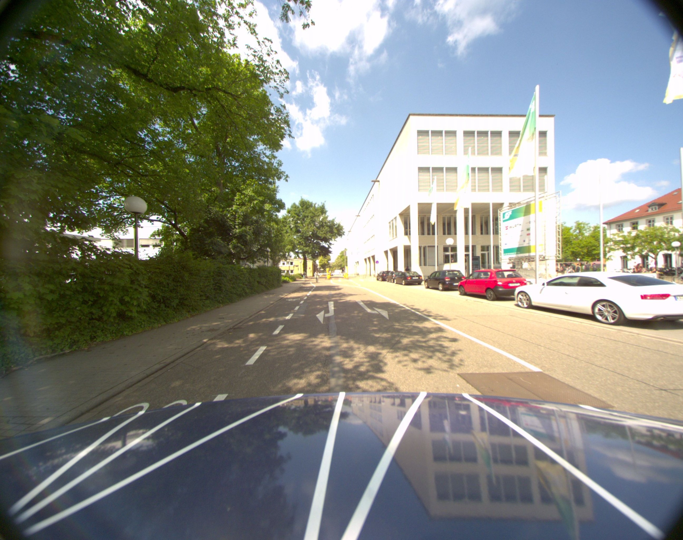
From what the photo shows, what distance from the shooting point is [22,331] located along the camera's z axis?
4126 millimetres

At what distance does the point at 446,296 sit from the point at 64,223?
51.3ft

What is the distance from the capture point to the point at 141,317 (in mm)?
6699

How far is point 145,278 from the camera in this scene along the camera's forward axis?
6746 millimetres

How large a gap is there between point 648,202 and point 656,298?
69970 mm

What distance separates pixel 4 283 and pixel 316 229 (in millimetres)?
47578

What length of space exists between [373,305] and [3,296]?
1001cm

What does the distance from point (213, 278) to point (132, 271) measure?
4.53 m

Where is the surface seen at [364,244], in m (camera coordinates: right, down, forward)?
(5.76, -7.66, 64.98)

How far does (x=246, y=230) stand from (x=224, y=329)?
8986 millimetres

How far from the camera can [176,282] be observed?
809 centimetres

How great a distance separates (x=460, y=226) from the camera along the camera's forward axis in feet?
89.9

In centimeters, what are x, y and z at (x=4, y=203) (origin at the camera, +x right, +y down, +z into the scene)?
(-523, -107, 371)

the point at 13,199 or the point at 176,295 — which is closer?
the point at 13,199

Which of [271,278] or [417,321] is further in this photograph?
[271,278]

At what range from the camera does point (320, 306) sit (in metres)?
11.5

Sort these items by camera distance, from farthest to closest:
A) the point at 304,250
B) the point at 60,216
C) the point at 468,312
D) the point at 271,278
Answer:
the point at 304,250, the point at 271,278, the point at 468,312, the point at 60,216

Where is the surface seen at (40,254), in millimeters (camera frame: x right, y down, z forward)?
(-5439, -323, 4312)

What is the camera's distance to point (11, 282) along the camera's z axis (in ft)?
12.7

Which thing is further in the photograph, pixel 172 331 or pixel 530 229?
pixel 530 229

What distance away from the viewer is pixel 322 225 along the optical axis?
53.5 meters

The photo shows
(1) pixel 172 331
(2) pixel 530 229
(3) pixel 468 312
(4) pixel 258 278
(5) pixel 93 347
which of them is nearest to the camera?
(5) pixel 93 347

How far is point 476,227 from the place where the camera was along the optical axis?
33064mm
